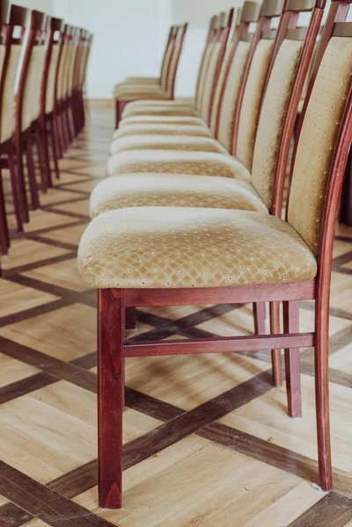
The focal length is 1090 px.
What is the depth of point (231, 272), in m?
2.004
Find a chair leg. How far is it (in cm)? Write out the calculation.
Pixel: (110, 396)
Edge pixels: (108, 289), (110, 507)
Span in the image = √((110 − 108)² + (507 − 289)²) = 218 px
True span ≈ 40.8 cm
Distance = focal length × true span / span in the image = 1090 × 40.8 / 218 = 204.0 cm
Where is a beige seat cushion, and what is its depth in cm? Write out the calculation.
Pixel: (191, 249)
Edge pixels: (80, 248), (311, 251)
Span in the image = √((311 − 80)² + (251 − 248)²) = 231 px
True span ≈ 43.2 cm
Distance = focal length × true span / span in the image = 1090 × 43.2 / 231 = 203.8 cm
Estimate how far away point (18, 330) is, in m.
2.960
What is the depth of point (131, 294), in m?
2.006
